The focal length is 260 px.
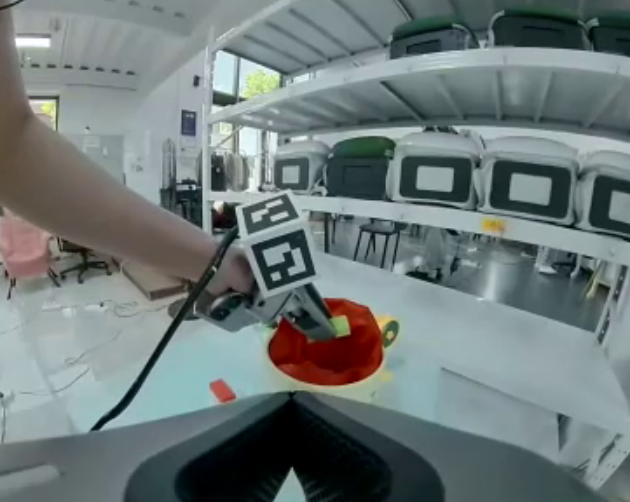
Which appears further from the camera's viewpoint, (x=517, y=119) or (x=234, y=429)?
(x=517, y=119)

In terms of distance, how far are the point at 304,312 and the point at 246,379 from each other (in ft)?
1.135

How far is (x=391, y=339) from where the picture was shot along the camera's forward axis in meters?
0.570

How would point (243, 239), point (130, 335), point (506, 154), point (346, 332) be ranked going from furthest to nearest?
point (130, 335) > point (506, 154) > point (346, 332) > point (243, 239)

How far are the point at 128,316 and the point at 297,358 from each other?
7.309ft

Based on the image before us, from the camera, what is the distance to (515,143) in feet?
2.142

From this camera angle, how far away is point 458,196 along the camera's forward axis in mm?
809

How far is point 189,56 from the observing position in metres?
2.449

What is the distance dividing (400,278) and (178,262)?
4.053ft

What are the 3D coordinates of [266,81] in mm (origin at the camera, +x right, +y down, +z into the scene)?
(-936, -3400, 4693)

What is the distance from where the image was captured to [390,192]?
3.068 feet

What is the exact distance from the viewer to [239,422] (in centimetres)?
7.5

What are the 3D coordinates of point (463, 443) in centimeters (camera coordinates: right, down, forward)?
(4.4, 5.5, 6.0)

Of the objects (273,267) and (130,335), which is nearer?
(273,267)

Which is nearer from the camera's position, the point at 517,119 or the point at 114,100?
the point at 517,119

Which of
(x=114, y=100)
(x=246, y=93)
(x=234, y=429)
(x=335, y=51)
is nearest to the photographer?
(x=234, y=429)

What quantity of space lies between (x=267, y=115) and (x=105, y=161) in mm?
3256

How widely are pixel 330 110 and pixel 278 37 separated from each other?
1.624 feet

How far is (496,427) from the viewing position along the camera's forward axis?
0.466 m

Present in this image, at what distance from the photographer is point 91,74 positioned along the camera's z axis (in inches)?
105.04

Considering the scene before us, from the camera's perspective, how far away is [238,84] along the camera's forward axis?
4762 millimetres

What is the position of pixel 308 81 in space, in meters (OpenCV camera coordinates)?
(-0.019, -0.604, 0.845)

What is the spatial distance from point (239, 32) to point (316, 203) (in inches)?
38.11
